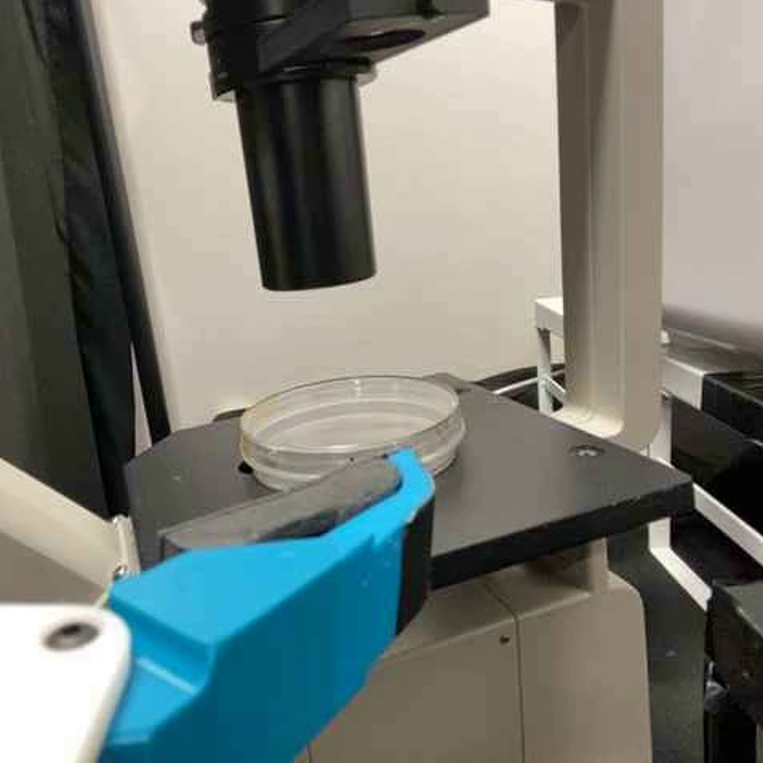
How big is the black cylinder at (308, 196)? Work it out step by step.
True size ≈ 6.9 cm
Edge pixels: (295, 78), (318, 286)
Size in the image = √((318 - 295)² + (286 - 78)²) = 209 px
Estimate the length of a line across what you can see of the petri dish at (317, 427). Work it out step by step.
True size ≈ 9.0 cm
Edge pixels: (241, 441), (462, 418)
Size in the image = √((462 - 241)² + (441 - 418)²) = 222 px
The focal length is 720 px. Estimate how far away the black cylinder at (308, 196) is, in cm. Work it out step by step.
Depth = focal length · true size / size in the image = 720 · 6.9 / 209 = 23.8 cm
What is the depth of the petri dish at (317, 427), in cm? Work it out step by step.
Depth = focal length · true size / size in the image = 720 · 9.0 / 222 = 29.2 cm
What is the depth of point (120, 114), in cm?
95.8
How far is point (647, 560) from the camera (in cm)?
53.5
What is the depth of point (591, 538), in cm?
23.9
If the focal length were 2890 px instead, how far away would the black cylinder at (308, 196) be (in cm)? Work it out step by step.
Depth = focal length · true size / size in the image = 2890 · 6.9 / 209 = 95.4 cm
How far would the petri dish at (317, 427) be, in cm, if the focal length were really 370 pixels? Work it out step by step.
Depth = focal length · true size / size in the image = 370 · 9.0 / 222 = 15.0 cm
